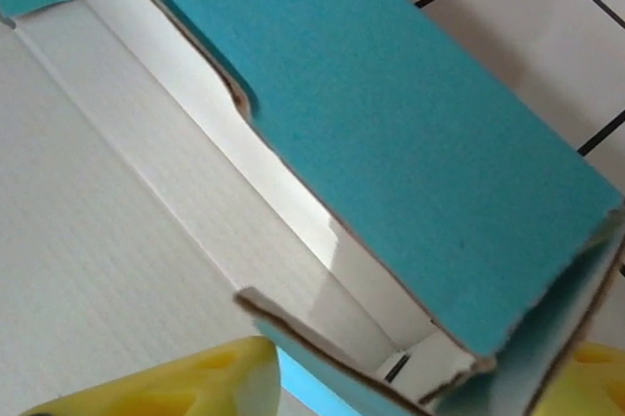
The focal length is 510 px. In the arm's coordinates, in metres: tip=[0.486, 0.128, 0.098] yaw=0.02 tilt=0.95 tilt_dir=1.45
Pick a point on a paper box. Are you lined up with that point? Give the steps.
Paper box: at (462, 227)
Going straight down, the gripper lands at: (347, 393)
Error right in the picture ≈ 0.009 m
Error up in the picture ≈ 0.020 m
Picture right, in the arm's axes = (cos(yaw), sin(yaw)) = (cos(0.02), sin(0.02)) = (1.000, 0.020)
Picture up, in the arm's axes = (-sin(yaw), cos(yaw)) = (-0.020, 1.000)
Move = error right × picture right + error up × picture up = 0.009 × (1.000, 0.020) + 0.020 × (-0.020, 1.000) = (0.009, 0.020) m
New position = tip + move = (0.486, 0.128) + (0.009, 0.020) = (0.495, 0.148) m
Distance to move = √(0.009² + 0.020²) = 0.022 m
Lined up (within 0.02 m)? 0.022 ≥ 0.02, so no
